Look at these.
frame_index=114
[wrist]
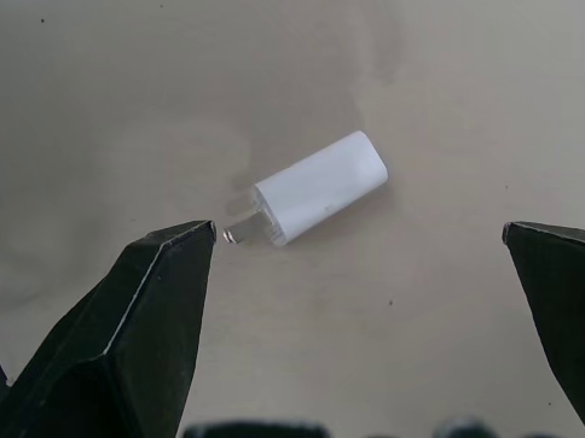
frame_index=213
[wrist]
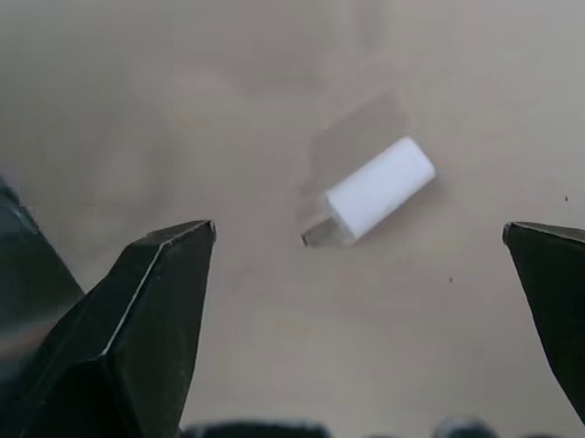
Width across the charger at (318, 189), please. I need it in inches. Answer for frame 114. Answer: 0.9
